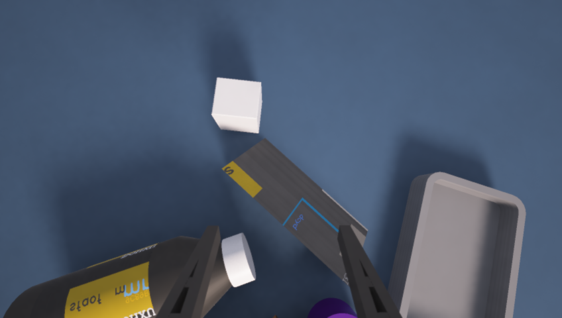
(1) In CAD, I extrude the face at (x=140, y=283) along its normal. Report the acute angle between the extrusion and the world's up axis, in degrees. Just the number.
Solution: 20
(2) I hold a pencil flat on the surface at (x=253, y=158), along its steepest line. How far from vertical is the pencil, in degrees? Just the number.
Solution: 49
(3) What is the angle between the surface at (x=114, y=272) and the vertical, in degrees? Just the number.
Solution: 43
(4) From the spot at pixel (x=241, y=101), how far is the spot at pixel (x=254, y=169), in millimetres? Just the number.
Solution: 49
